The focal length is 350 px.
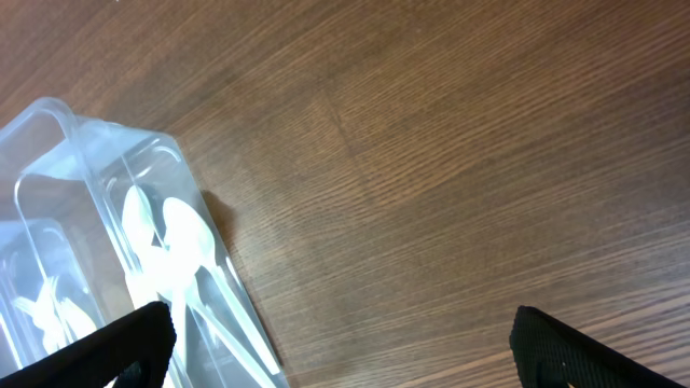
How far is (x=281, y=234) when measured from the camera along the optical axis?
0.913 ft

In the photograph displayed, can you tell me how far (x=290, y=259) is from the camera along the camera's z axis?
0.277 meters

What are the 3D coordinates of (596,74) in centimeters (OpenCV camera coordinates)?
(15.3, -7.1, 20.7)

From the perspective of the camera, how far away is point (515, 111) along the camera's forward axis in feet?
0.728

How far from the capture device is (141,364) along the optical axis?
0.267 ft

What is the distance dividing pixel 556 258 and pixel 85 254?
0.413 metres

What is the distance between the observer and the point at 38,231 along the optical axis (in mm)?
360

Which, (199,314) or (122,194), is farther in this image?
(122,194)

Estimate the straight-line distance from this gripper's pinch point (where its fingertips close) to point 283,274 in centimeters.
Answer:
19.4

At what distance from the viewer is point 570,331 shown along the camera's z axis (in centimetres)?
7.6

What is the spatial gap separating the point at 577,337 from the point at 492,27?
0.209 metres

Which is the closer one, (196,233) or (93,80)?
(196,233)

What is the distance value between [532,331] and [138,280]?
0.334 m

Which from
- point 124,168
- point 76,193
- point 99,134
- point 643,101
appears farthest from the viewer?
point 76,193

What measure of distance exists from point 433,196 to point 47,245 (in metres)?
0.392

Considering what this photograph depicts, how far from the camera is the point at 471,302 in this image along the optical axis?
0.237 m

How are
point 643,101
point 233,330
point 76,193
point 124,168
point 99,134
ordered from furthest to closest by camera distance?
1. point 76,193
2. point 124,168
3. point 233,330
4. point 99,134
5. point 643,101

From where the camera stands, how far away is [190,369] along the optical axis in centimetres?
31.4

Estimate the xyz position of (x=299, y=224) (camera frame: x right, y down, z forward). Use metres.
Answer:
(-0.033, 0.025, 0.273)

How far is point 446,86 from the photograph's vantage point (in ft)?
0.767

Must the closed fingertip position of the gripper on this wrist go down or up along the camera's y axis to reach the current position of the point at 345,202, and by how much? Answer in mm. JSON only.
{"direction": "up", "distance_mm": 28}

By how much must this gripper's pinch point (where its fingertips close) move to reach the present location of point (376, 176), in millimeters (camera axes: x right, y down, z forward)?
(25, -47, 157)

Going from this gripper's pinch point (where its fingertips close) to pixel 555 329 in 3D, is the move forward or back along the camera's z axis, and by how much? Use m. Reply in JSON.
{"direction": "back", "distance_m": 0.018}

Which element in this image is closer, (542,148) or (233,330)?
(542,148)

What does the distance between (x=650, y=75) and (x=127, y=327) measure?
0.899 ft

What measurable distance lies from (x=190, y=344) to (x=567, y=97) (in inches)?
13.62

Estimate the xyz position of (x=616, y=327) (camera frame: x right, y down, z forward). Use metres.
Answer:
(0.168, 0.082, 0.212)
